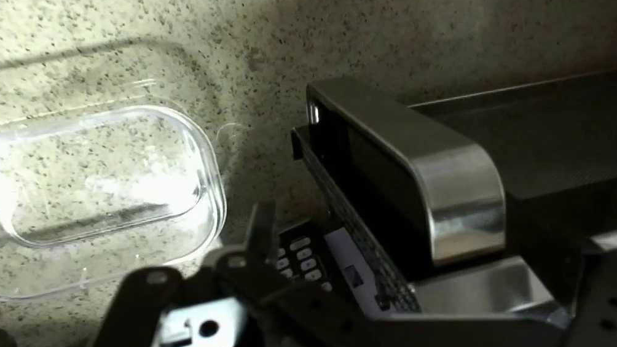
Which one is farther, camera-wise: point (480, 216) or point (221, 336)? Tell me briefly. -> That's point (480, 216).
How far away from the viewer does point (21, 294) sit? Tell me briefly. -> I'd estimate 15.6 inches.
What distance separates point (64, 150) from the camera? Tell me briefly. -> Roughly 14.4 inches.
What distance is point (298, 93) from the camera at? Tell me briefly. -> Somewhere near 15.5 inches.
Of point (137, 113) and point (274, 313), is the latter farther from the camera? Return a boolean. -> False
